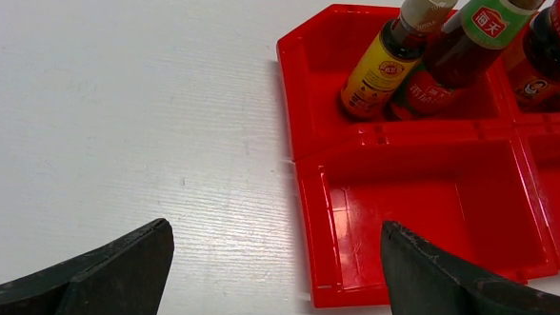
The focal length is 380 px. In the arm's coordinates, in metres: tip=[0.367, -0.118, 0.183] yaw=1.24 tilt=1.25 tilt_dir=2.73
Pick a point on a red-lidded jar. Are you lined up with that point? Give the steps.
Red-lidded jar: pixel (556, 53)
Where the gripper would land if it went straight down: (236, 276)
Error right in the picture ~ 0.225 m
Error up in the picture ~ 0.158 m
Picture right, in the arm's axes = (cos(yaw), sin(yaw)) = (cos(1.24), sin(1.24)) = (0.325, 0.946)
Picture up, in the arm's axes = (-sin(yaw), cos(yaw)) = (-0.946, 0.325)
Move = error right * picture right + error up * picture up = 0.225 * (0.325, 0.946) + 0.158 * (-0.946, 0.325) = (-0.076, 0.264) m
Goal = tip + move = (0.367, -0.118) + (-0.076, 0.264) = (0.291, 0.146) m
Distance to move = sqrt((-0.076)**2 + 0.264**2) = 0.275 m
Lined up (within 0.02 m)? 0.275 >= 0.02, so no
